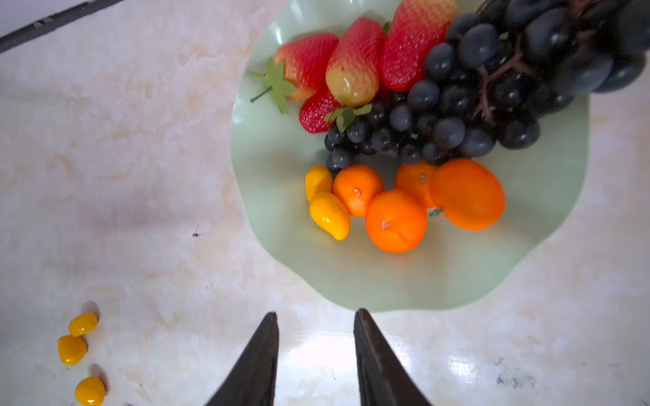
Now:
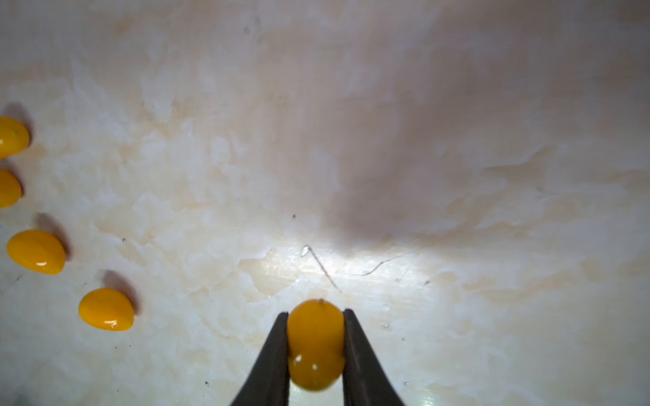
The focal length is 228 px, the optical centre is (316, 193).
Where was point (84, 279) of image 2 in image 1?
out of view
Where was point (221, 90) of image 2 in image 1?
[195, 312]
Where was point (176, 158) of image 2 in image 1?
[173, 342]
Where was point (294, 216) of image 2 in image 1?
hidden
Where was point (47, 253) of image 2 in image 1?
[95, 394]
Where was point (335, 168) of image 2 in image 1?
hidden
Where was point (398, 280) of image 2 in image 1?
out of view
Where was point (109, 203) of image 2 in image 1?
[135, 362]
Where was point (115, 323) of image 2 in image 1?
out of view
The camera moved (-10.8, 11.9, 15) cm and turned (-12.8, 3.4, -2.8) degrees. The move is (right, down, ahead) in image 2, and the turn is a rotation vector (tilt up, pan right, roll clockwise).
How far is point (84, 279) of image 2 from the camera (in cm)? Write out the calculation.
In image 1: out of view, so can't triangulate
Depth by eye ≈ 19.3 cm
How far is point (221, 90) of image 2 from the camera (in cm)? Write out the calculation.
In image 1: (195, 312)
Lens distortion: small, but non-square pixels can throw off triangulation
Depth by eye ≈ 13.3 cm
